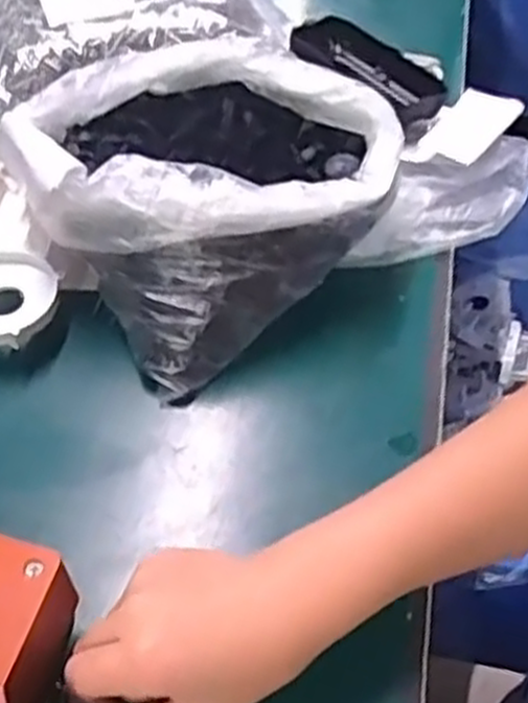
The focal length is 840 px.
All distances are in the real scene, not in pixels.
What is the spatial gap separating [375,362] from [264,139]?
0.498 ft

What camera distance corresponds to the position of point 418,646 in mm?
372

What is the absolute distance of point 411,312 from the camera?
1.685ft

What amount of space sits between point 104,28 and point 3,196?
131mm

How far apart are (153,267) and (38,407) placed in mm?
101

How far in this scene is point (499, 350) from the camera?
898mm

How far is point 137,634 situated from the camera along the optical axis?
1.015 ft

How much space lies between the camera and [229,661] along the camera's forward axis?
31.0 centimetres

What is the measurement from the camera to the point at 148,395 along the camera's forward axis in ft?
1.555

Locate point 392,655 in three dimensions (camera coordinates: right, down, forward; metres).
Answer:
(0.059, 0.139, 0.371)

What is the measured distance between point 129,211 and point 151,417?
0.108 m

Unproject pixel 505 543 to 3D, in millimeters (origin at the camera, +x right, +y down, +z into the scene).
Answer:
(106, 86, 371)

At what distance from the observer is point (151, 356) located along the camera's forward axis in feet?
1.528

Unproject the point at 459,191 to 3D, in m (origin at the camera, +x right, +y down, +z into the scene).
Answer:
(0.115, -0.091, 0.549)

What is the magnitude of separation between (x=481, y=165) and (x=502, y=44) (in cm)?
61.1

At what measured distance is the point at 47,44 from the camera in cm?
58.6

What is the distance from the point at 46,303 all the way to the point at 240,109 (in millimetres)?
172

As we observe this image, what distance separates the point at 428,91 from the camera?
58.1 centimetres
